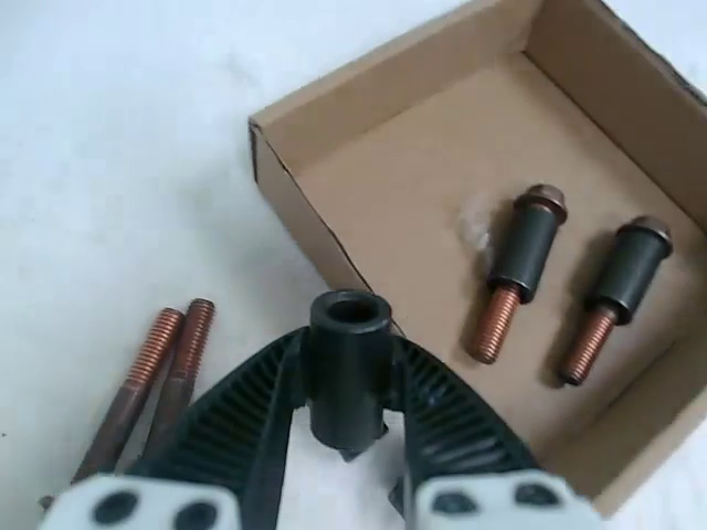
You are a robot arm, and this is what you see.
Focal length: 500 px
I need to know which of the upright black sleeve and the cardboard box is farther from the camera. The cardboard box.
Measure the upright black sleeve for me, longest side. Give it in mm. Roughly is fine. Roughly 43 millimeters.
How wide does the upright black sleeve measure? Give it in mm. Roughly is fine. Roughly 22 millimeters.
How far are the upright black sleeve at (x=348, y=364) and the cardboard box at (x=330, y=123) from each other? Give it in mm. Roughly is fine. Roughly 127 millimeters.
